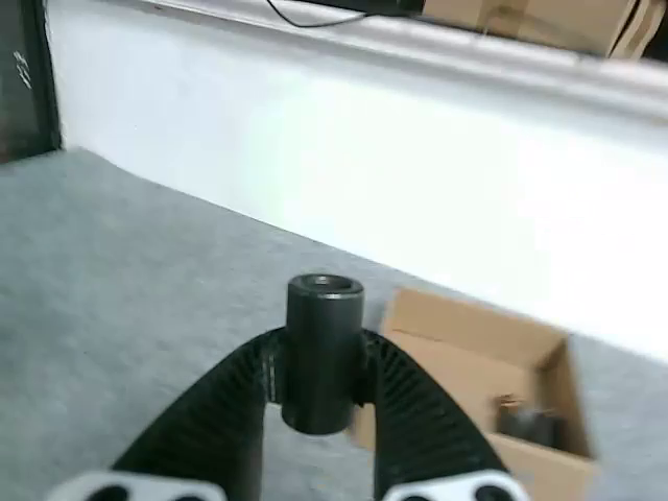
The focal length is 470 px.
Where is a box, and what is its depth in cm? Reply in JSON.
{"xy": [481, 352], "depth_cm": 45.0}
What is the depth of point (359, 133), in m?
0.52
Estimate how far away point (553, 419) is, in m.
0.36
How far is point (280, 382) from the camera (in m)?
0.12
